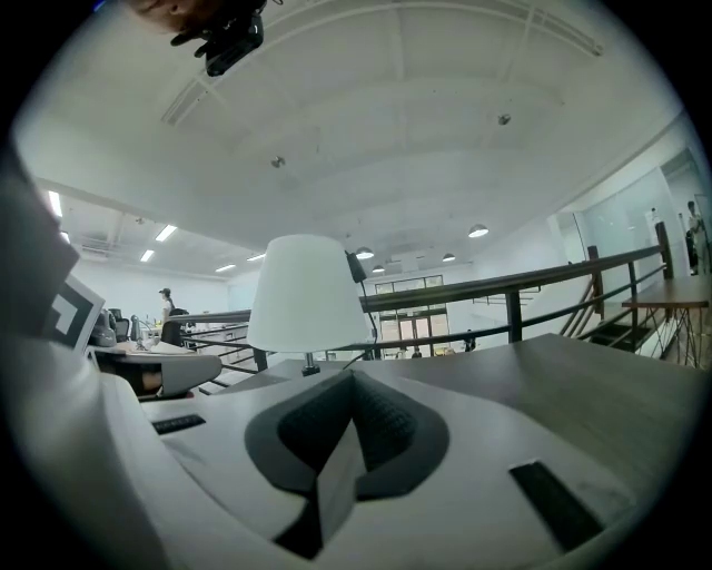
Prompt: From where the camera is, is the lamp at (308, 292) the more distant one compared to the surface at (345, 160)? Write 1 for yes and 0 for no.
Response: 0

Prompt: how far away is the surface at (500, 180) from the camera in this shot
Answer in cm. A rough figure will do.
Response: About 289 centimeters.

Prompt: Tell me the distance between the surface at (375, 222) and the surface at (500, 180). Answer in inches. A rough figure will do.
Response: Approximately 136 inches.

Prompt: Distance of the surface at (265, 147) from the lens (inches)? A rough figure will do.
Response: Maybe 80 inches.

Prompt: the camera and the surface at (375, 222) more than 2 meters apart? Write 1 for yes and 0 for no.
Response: 1

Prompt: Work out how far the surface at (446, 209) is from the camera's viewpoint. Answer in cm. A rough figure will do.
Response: 421 centimeters, roughly.

